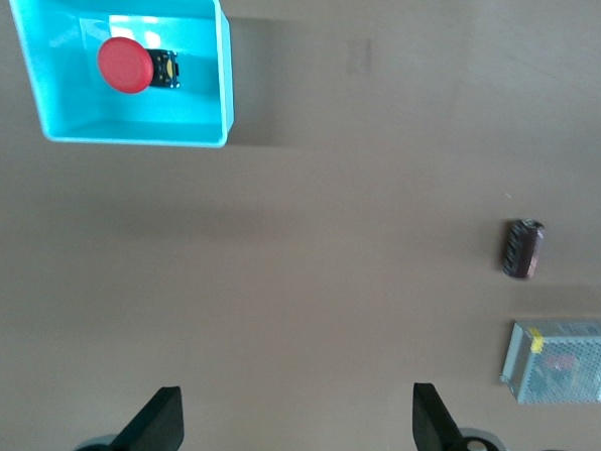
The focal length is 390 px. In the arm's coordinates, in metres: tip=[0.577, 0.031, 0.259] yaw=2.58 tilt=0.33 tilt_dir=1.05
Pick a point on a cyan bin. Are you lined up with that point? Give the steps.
Cyan bin: at (226, 81)
Going straight down, the gripper lands at: (309, 200)
Gap right in the picture: about -0.063 m
Gap up in the picture: about 0.119 m
Picture right, in the arm's axes = (cos(yaw), sin(yaw)) = (cos(2.58), sin(2.58)) = (-0.846, 0.533)
Picture up, in the arm's axes = (-sin(yaw), cos(yaw)) = (-0.533, -0.846)
Move = gap right * picture right + gap up * picture up = -0.063 * (-0.846, 0.533) + 0.119 * (-0.533, -0.846) = (-0.010, -0.134) m
New position = tip + move = (0.577, 0.031) + (-0.010, -0.134) = (0.567, -0.103) m
Length of the move = sqrt((-0.010)^2 + (-0.134)^2) = 0.134 m
Lined up (within 0.02 m)? 0.134 >= 0.02, so no
